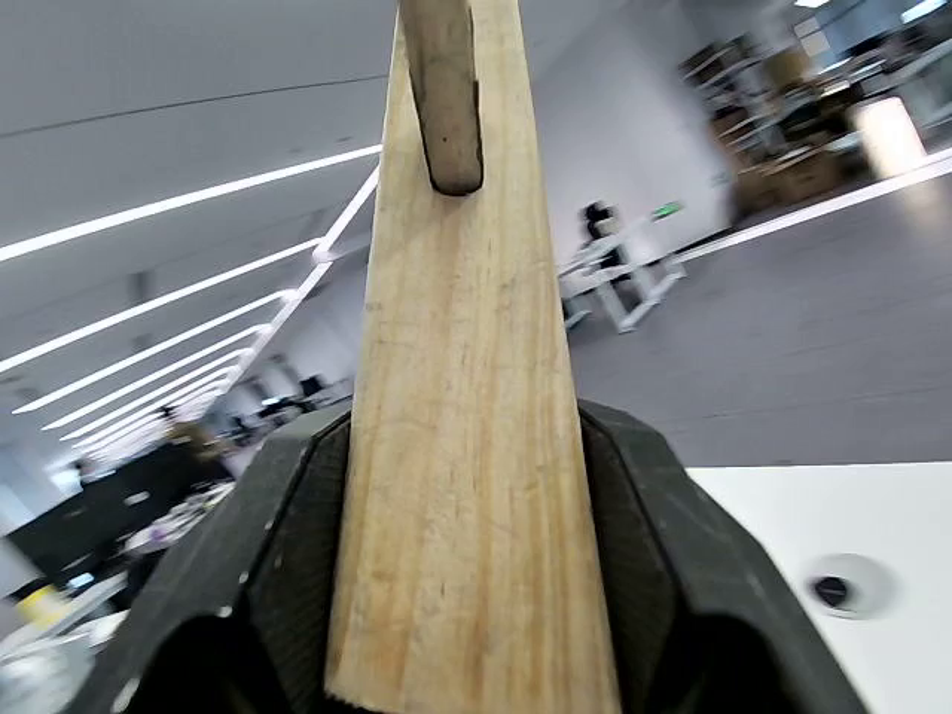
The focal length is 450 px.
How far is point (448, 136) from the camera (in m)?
0.10
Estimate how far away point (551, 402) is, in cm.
8.1
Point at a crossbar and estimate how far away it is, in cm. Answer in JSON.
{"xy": [442, 89], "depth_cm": 9.0}
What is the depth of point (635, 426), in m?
0.07
